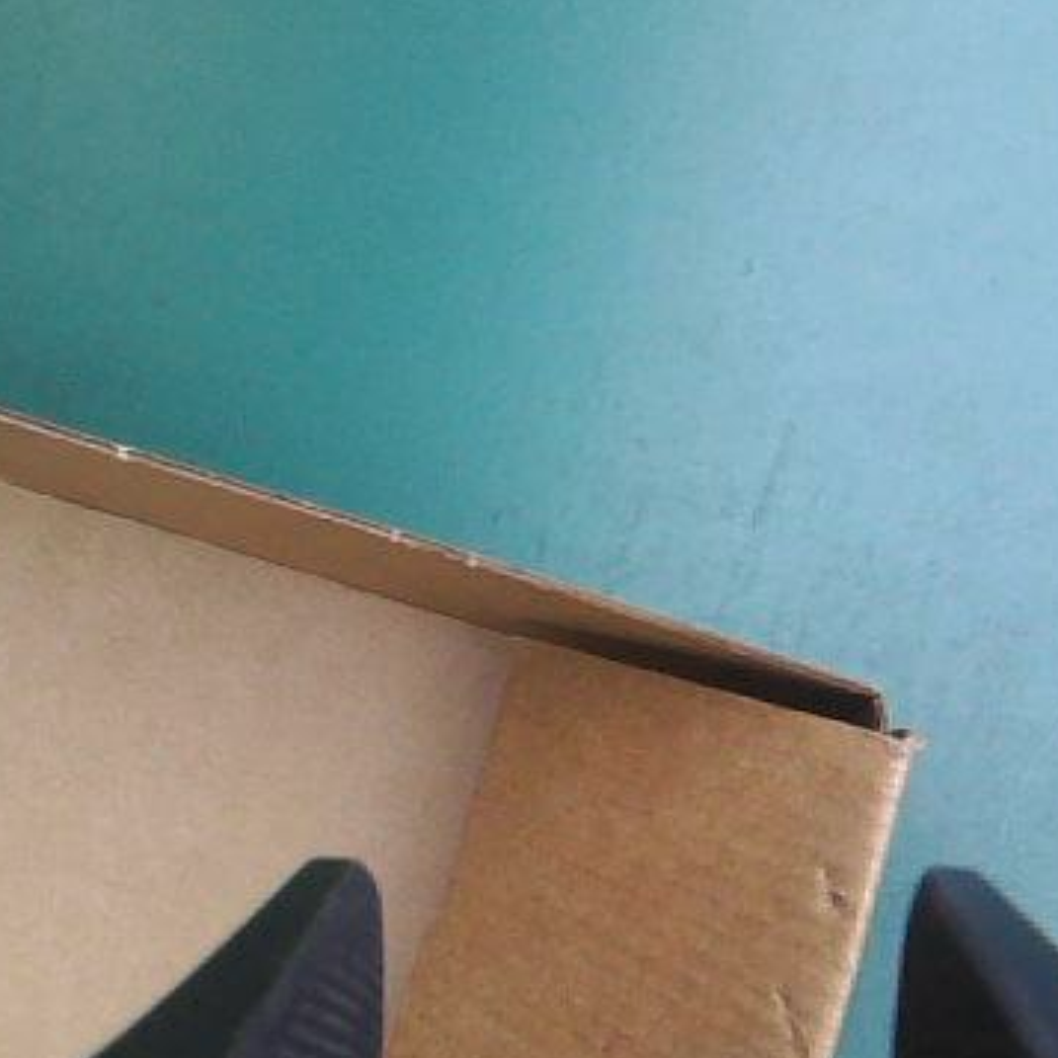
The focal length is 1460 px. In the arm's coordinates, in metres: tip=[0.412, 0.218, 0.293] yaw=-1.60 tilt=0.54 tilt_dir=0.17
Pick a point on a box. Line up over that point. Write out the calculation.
Box: pixel (37, 694)
Where the gripper would land: (730, 887)
Offset right in the image: about -0.153 m
Offset up in the image: about 0.039 m
Image right, in the arm's axes = (cos(yaw), sin(yaw)) = (cos(-1.60), sin(-1.60)) = (-0.029, -1.000)
Image up, in the arm's axes = (-sin(yaw), cos(yaw)) = (1.000, -0.029)
Move = offset right * image right + offset up * image up = -0.153 * (-0.029, -1.000) + 0.039 * (1.000, -0.029) = (0.043, 0.152) m
New position = tip + move = (0.412, 0.218) + (0.043, 0.152) = (0.455, 0.370) m
Distance to move = sqrt(0.043^2 + 0.152^2) = 0.158 m
Already lined up (within 0.02 m)? 0.158 >= 0.02, so no
